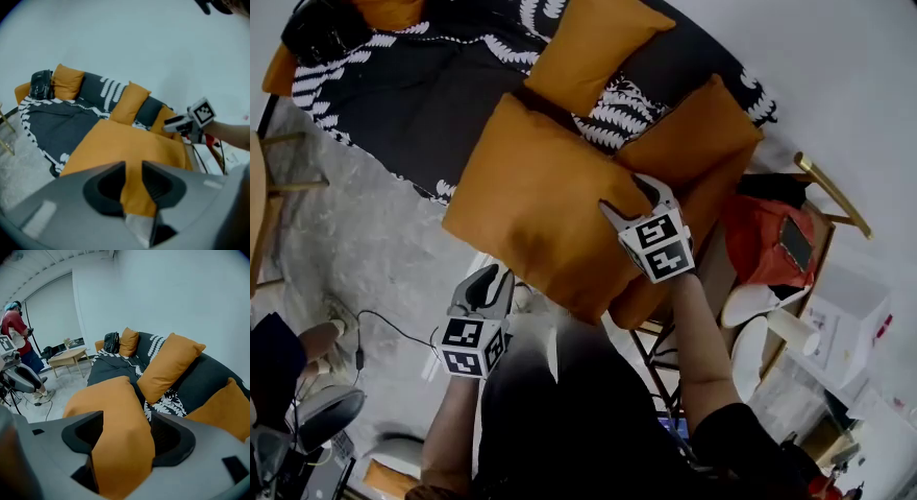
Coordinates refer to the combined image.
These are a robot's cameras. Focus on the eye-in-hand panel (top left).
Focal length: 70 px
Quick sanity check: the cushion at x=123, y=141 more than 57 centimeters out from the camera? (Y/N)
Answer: N
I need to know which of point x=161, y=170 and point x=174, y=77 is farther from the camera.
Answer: point x=174, y=77
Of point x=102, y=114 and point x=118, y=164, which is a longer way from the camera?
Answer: point x=102, y=114
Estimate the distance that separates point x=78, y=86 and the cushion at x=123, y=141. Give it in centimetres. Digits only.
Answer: 71.4
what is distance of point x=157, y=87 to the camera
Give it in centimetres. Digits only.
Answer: 55.2
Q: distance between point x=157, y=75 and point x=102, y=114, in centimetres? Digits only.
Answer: 56.6
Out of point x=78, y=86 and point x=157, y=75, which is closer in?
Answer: point x=157, y=75
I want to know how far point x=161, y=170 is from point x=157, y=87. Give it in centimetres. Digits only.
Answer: 65.7
